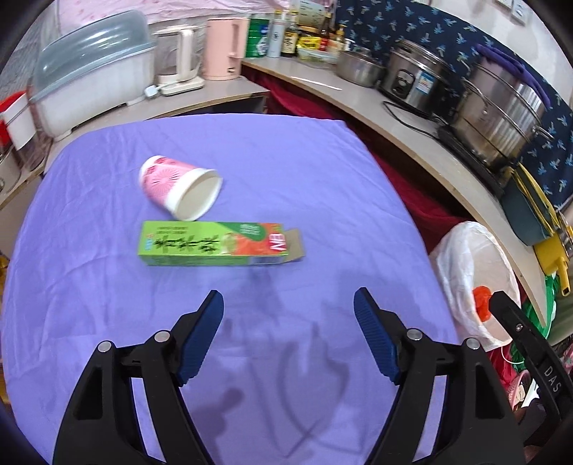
Drag the purple cloth @ <107, 322> horizontally toward the nearest side edge of the frame. Which of its sides is at the back, left or right? Right.
If an ultrasonic sensor beside the lens pinged both, which echo would return last: the pink kettle or the pink paper cup? The pink kettle.
